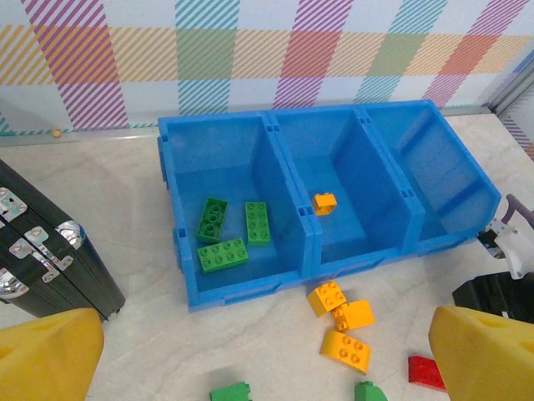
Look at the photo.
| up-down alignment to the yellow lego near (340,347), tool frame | Down: 10.7in. |
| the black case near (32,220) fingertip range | 8.2in. |
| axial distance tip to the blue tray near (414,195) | 13.1in. |
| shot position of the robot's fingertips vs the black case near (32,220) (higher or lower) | Lower. |
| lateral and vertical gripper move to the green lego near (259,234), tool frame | Left: 0.2in, down: 6.9in. |
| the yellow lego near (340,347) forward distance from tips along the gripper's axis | 8.7in. |
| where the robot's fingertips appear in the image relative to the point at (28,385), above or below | Above. |
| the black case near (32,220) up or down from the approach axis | Down. |
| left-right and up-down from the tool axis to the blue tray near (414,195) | Right: 8.1in, down: 4.5in. |
